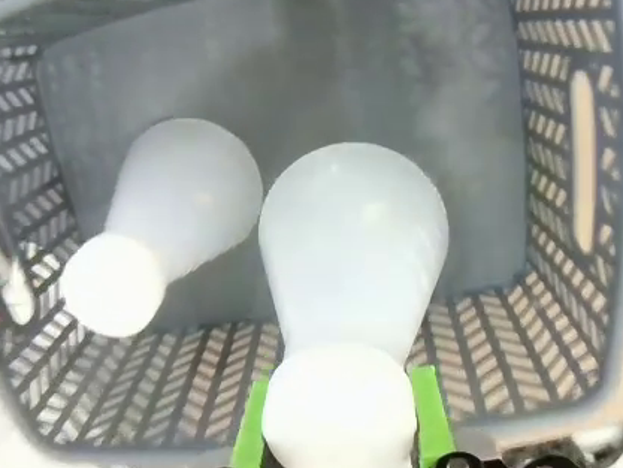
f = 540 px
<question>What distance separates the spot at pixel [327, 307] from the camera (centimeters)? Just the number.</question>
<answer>15.6</answer>
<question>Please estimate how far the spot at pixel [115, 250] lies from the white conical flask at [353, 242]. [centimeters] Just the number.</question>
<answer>8.7</answer>
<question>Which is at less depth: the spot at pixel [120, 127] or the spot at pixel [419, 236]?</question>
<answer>spot at pixel [419, 236]</answer>
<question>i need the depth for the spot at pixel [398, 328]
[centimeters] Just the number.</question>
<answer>15.6</answer>
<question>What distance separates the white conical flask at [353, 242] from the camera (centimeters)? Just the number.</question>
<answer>18.4</answer>
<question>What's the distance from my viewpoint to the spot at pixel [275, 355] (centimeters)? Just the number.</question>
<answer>31.4</answer>
